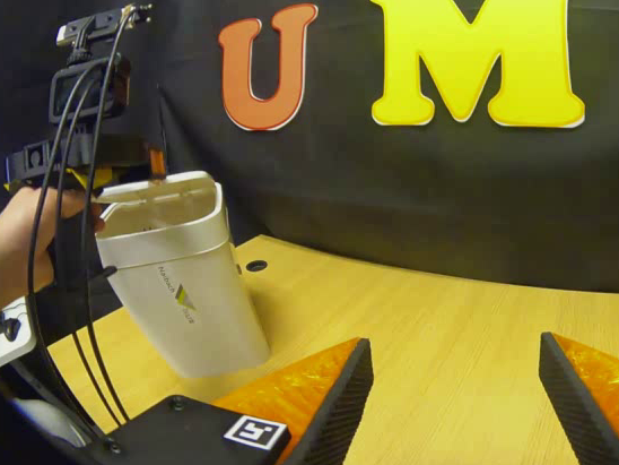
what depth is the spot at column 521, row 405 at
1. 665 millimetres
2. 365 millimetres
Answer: 2
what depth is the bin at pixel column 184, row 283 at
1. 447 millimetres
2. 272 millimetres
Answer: 1
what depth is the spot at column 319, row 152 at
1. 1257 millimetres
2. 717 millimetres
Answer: 2
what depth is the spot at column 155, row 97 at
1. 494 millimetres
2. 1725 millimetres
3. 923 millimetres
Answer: 3
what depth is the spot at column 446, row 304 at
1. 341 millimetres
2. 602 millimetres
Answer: 2
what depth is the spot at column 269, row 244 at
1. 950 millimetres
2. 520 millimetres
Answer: 1
